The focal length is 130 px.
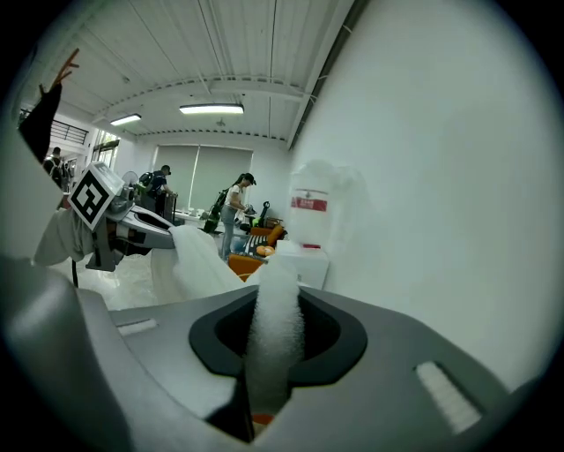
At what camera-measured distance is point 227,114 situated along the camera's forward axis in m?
2.31

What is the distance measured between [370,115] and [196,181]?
14.008 ft

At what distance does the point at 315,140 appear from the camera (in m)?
1.32

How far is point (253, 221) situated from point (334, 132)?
8.790 ft

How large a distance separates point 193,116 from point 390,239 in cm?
403.4

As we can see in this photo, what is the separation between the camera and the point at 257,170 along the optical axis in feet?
11.37

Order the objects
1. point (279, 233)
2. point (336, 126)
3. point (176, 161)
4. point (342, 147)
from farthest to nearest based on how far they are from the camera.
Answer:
point (176, 161) → point (279, 233) → point (336, 126) → point (342, 147)

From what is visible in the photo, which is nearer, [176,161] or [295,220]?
[295,220]

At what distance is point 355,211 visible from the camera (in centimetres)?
54.3

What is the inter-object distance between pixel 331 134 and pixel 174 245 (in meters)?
1.16

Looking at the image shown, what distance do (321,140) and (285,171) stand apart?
2.44 meters

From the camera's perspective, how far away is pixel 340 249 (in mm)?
613

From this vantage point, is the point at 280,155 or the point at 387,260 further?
the point at 280,155

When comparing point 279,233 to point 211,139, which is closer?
point 279,233

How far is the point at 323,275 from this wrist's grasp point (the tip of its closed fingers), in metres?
0.65

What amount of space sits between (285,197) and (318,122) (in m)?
2.33

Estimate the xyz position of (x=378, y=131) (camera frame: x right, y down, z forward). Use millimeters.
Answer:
(387, -360, 408)

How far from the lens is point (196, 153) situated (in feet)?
10.86

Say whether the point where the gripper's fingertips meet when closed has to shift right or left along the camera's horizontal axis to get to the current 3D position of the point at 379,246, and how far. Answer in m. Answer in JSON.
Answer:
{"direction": "right", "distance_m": 0.326}

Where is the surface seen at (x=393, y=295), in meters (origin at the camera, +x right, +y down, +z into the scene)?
(0.311, 0.210, 0.280)

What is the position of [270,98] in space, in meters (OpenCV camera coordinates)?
(-0.206, -2.082, 1.776)

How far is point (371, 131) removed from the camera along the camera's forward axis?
0.45m

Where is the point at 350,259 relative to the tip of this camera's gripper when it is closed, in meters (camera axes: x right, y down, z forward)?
(0.297, 0.112, 0.418)

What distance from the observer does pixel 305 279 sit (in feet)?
2.16

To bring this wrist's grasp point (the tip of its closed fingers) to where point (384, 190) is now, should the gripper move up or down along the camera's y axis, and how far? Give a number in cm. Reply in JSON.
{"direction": "up", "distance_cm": 15.8}

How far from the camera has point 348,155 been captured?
64.1cm

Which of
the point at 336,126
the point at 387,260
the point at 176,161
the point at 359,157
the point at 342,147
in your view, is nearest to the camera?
the point at 387,260
